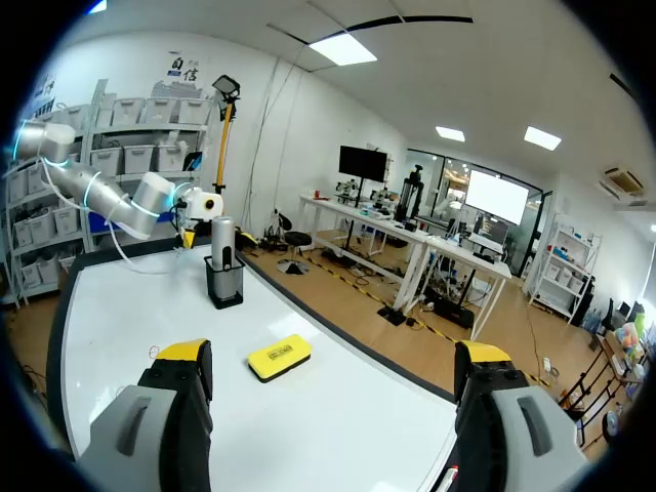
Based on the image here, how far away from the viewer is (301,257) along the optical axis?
8.897 feet

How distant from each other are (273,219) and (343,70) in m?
2.412

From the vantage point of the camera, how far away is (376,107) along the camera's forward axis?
3464 millimetres

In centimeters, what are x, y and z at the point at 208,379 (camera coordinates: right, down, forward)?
(-5.5, 5.6, 7.1)

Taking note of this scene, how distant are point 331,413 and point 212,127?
2.566 meters

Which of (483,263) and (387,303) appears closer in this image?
(483,263)

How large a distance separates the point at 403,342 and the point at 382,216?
1146 millimetres

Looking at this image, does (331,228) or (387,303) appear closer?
(387,303)

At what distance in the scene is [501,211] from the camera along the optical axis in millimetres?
1519

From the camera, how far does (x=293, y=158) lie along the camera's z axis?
9.304 ft

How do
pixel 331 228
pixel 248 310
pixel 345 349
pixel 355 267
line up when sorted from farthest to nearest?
pixel 331 228, pixel 355 267, pixel 248 310, pixel 345 349

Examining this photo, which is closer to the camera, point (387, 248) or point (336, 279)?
point (336, 279)

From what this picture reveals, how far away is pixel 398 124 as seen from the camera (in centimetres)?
416.9

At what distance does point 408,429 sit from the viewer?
231 millimetres

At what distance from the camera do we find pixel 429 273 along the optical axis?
6.897ft

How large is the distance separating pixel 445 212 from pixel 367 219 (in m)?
1.620

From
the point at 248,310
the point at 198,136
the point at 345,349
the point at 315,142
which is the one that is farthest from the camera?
the point at 315,142

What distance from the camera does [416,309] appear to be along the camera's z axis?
2045 millimetres

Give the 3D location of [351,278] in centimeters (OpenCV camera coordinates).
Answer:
(20.0, 31.2, 245.4)

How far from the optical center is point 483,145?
336.0cm

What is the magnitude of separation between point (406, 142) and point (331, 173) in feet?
10.369

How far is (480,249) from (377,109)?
345.3cm

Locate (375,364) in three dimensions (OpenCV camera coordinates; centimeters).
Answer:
(8.0, 21.6, 36.6)
